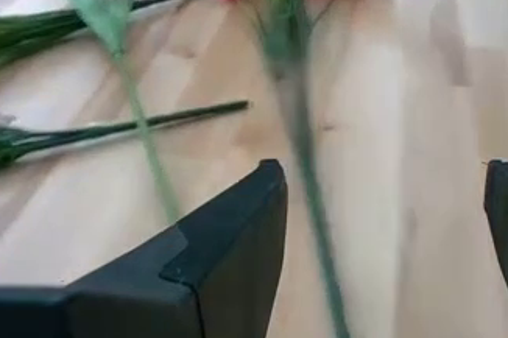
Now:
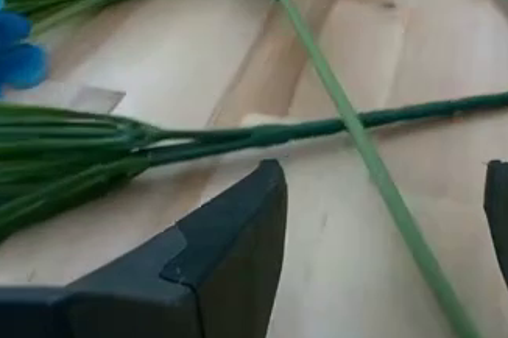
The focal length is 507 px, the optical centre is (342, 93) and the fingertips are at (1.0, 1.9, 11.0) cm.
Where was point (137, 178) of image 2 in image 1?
[18, 159]
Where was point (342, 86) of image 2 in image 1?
[147, 104]
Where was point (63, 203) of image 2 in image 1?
out of view
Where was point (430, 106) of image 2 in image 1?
[190, 111]
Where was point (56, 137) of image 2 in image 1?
out of view
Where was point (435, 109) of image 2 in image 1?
[193, 113]
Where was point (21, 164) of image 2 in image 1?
out of view
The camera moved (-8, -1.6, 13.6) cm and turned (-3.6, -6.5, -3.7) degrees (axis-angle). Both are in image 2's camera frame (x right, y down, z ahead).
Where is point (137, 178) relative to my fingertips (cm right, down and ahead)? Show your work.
Match in image 1: (18, 159)
Lens distortion: small
Without the rotation = (18, 159) rotated by (3.6, 6.5, 3.7) degrees = (93, 106)
Parallax in y = 106 - 178 = -72 px
Pixels from centre = 106 - 93 = 13 px
Depth = (focal length * move down - pixels from centre * move ahead) / parallax = (507 * (-1.6) - 13 * 13.6) / (-72) = (-811.2 - 176.8) / (-72) = -988 / (-72) = 13.7 cm
Right of the camera = (x - centre x) * depth / focal length = (137 - 342) * 13.7 / 507 = -5.5 cm
Down from the camera = (y - centre y) * depth / focal length = (178 - 93) * 13.7 / 507 = 2.3 cm
Offset = (right, down, depth) - fingertips = (-5.5, 2.3, 13.7) - (1.0, 1.9, 11.0) = (-6.5, 0.4, 2.7) cm
Would closing now pinch that exact spot? no
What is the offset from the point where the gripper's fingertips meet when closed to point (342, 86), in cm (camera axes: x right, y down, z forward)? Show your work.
Match in image 1: (147, 104)
Lens distortion: small
Without the rotation = (147, 104) rotated by (3.6, 6.5, 3.7) degrees = (211, 62)
Parallax in x = 211 - 342 = -131 px
Pixels from centre = 211 - 342 = -131 px
Depth = (focal length * move right - pixels from centre * move ahead) / parallax = (507 * (-8) - (-131) * 13.6) / (-131) = (-4056 - (-1781.6)) / (-131) = -2274.4 / (-131) = 17.4 cm
Right of the camera = (x - centre x) * depth / focal length = (342 - 342) * 17.4 / 507 = 0.0 cm
Down from the camera = (y - centre y) * depth / focal length = (86 - 93) * 17.4 / 507 = -0.2 cm
Offset = (right, down, depth) - fingertips = (0.0, -0.2, 17.4) - (1.0, 1.9, 11.0) = (-1.0, -2.1, 6.4) cm
Would closing now pinch that exact spot? no
